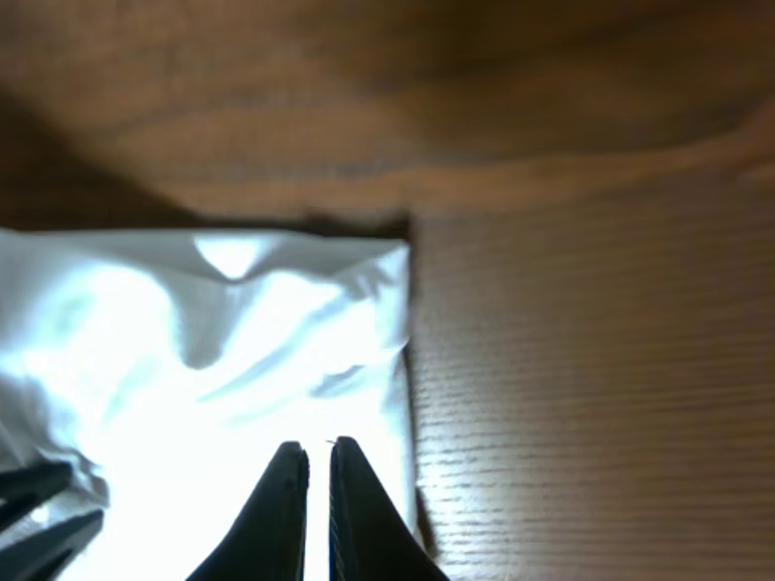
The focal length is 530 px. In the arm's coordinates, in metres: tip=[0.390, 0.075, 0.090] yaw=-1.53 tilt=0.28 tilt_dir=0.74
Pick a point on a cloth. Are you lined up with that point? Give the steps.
Cloth: at (134, 354)
Going straight down, the gripper lands at: (367, 330)
Offset right in the image ~ -0.086 m
Offset up in the image ~ -0.012 m
Image right, in the arm's axes = (cos(yaw), sin(yaw)) = (cos(-1.53), sin(-1.53)) = (0.041, -0.999)
Image up, in the arm's axes = (-sin(yaw), cos(yaw)) = (0.999, 0.041)
Move = offset right * image right + offset up * image up = -0.086 * (0.041, -0.999) + (-0.012) * (0.999, 0.041) = (-0.016, 0.085) m
New position = tip + move = (0.390, 0.075) + (-0.016, 0.085) = (0.374, 0.160) m
Length of the move = sqrt((-0.016)**2 + 0.085**2) = 0.086 m
Lined up (within 0.02 m)? 0.086 >= 0.02, so no
